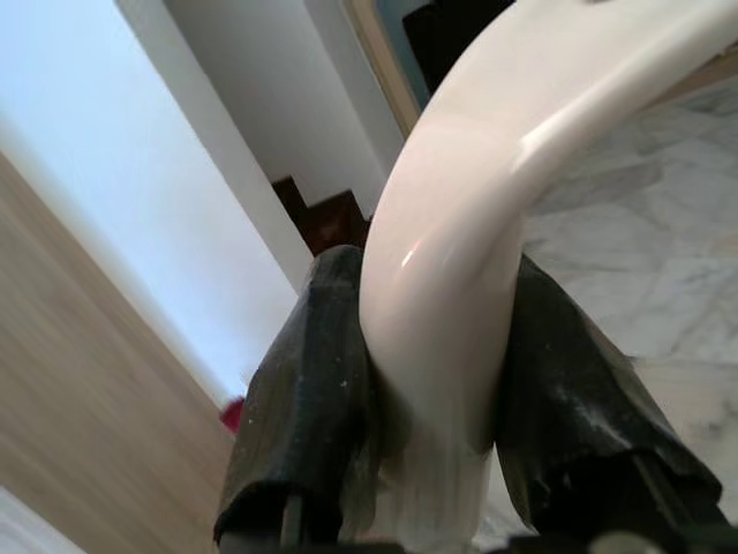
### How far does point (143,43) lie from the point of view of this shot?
33.0 inches

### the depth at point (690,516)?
2.5 inches

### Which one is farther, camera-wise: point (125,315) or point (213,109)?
point (125,315)

